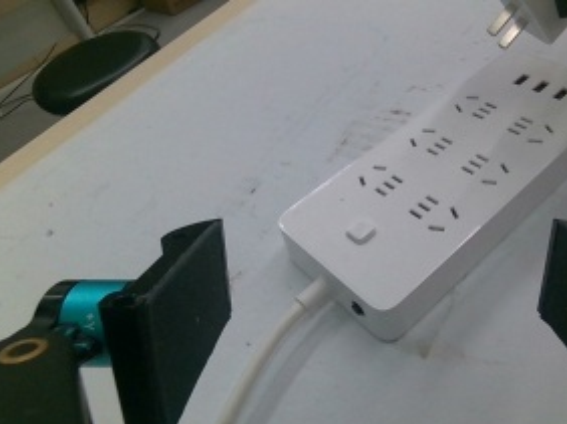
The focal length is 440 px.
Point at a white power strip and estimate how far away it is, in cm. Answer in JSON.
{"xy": [457, 181], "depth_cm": 23.5}
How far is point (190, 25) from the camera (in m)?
2.29
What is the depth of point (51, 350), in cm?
6.5
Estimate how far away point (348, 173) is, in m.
0.25
